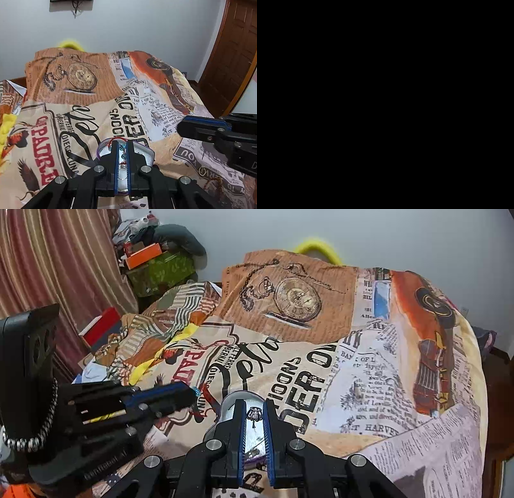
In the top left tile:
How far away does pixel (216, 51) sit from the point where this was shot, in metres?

Around 1.557 metres.

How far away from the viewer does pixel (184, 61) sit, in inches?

Around 69.1 inches.

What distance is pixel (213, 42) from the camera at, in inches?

Around 61.3 inches.

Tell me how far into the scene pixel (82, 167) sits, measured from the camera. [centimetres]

Around 19.4 centimetres.

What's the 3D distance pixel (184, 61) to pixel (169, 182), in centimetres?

Around 202.8 centimetres.

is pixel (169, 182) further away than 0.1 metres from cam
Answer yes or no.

No.

